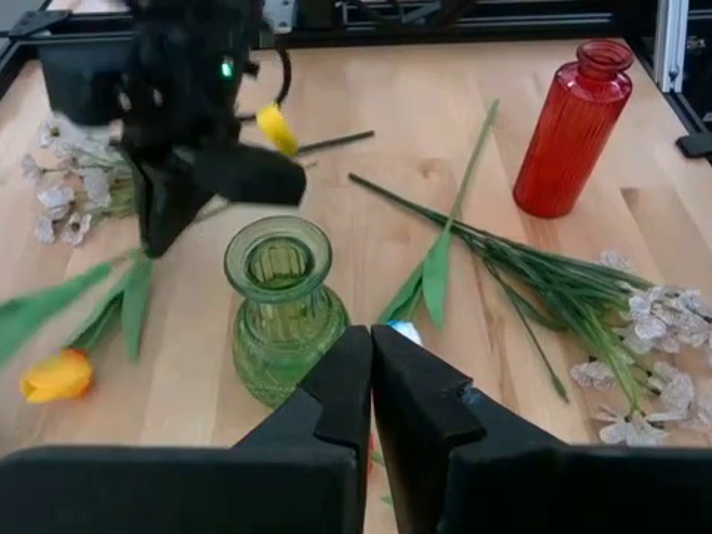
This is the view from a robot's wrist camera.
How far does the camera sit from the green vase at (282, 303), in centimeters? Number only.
21.8

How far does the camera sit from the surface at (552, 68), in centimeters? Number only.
54.9

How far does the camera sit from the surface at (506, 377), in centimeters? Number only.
33.0

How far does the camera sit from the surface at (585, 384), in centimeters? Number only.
32.7

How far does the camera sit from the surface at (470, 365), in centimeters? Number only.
33.4

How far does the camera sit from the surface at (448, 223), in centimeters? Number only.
40.2

